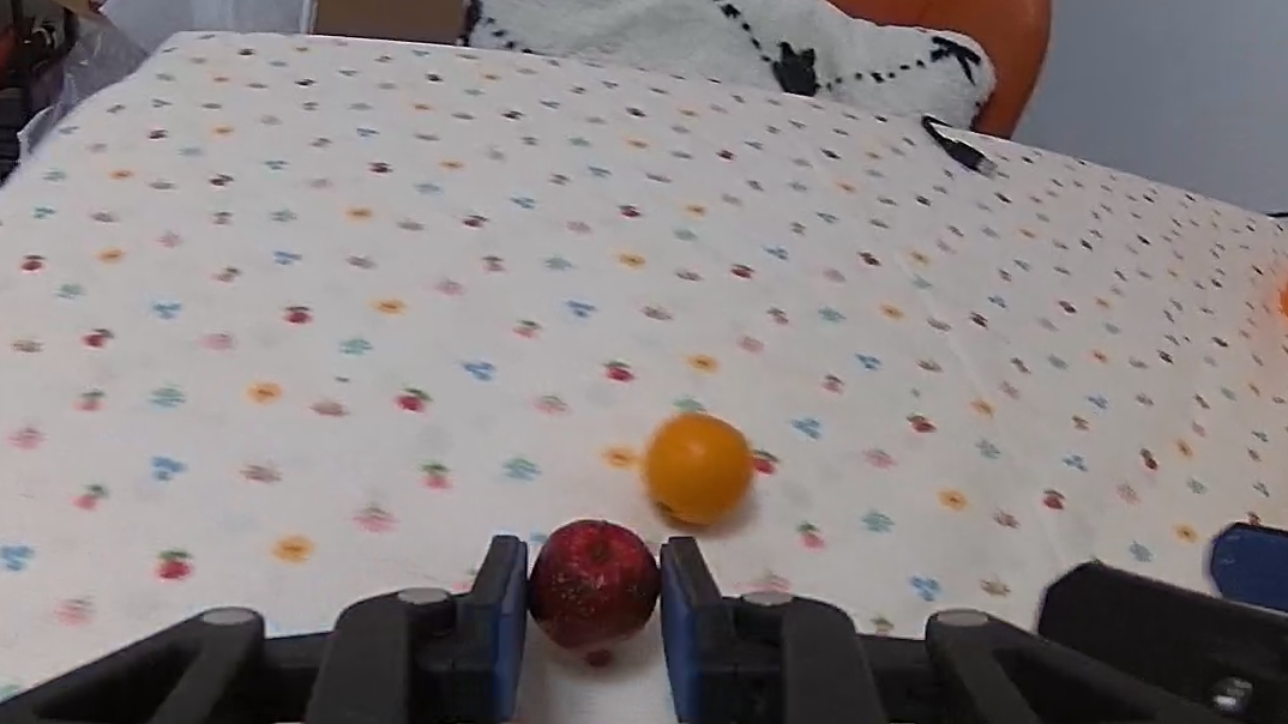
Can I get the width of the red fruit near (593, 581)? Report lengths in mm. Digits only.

24

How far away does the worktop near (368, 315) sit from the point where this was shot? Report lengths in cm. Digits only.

24.3

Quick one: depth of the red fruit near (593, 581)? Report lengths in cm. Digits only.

14.7

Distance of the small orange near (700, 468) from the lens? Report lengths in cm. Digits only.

19.7

